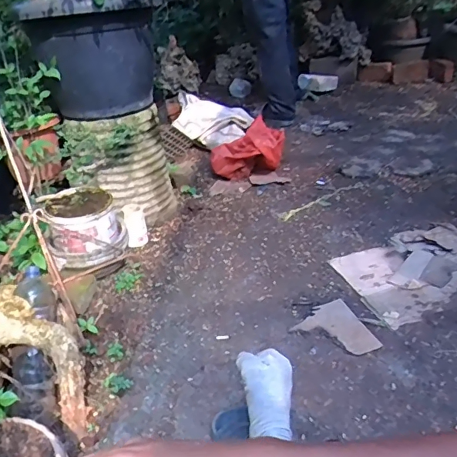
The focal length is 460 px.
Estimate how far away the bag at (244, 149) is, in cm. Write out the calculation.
Endpoints: (218, 176), (282, 129)
Real span: about 30.6 cm
Span in the image = sqrt((282 - 218)^2 + (176 - 129)^2) = 79 px
Depth = focal length * real span / span in the image = 460 * 30.6 / 79 = 178.2 cm
